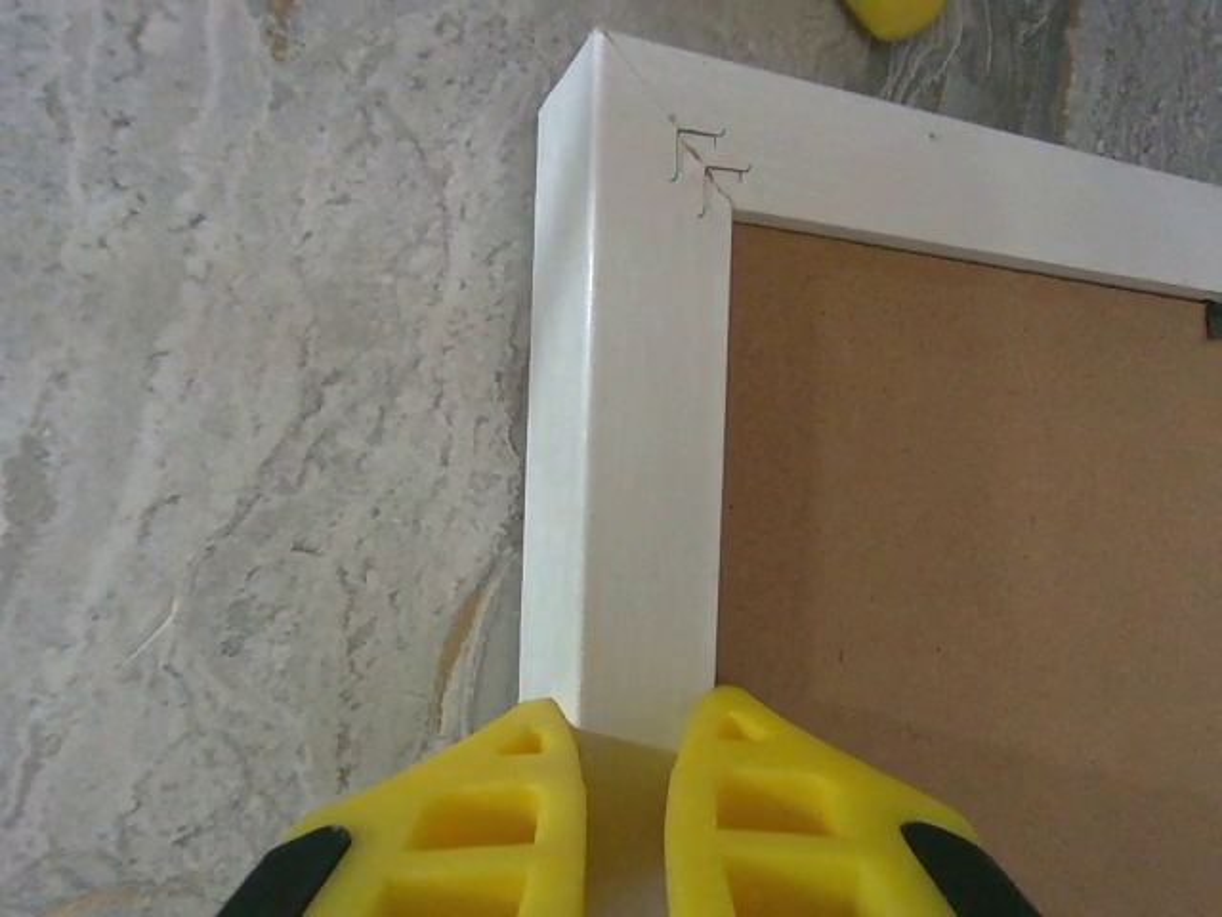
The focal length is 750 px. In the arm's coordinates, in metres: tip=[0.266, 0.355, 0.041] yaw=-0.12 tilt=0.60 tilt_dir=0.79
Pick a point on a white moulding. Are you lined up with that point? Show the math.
White moulding: pixel (619, 421)
Where the gripper would land if lowered vertically: (621, 741)
Error right in the image ≈ -0.002 m
Error up in the image ≈ 0.040 m
Image right, in the arm's axes = (cos(yaw), sin(yaw)) = (cos(-0.12), sin(-0.12)) = (0.993, -0.120)
Image up, in the arm's axes = (-sin(yaw), cos(yaw)) = (0.120, 0.993)
Move = error right × image right + error up × image up = -0.002 × (0.993, -0.120) + 0.040 × (0.120, 0.993) = (0.003, 0.040) m
Goal = tip + move = (0.266, 0.355) + (0.003, 0.040) = (0.269, 0.395) m
Length of the move = √(0.003² + 0.040²) = 0.040 m
Lined up (within 0.02 m)? 0.040 ≥ 0.02, so no
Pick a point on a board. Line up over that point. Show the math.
Board: pixel (955, 535)
Where the gripper would land if lowered vertically: (621, 741)
Error right in the image ≈ 0.058 m
Error up in the image ≈ 0.023 m
Image right, in the arm's axes = (cos(yaw), sin(yaw)) = (cos(-0.12), sin(-0.12)) = (0.993, -0.120)
Image up, in the arm's axes = (-sin(yaw), cos(yaw)) = (0.120, 0.993)
Move = error right × image right + error up × image up = 0.058 × (0.993, -0.120) + 0.023 × (0.120, 0.993) = (0.060, 0.016) m
Goal = tip + move = (0.266, 0.355) + (0.060, 0.016) = (0.326, 0.371) m
Length of the move = √(0.060² + 0.016²) = 0.062 m
Lined up to begin with (within 0.02 m)? 0.062 ≥ 0.02, so no
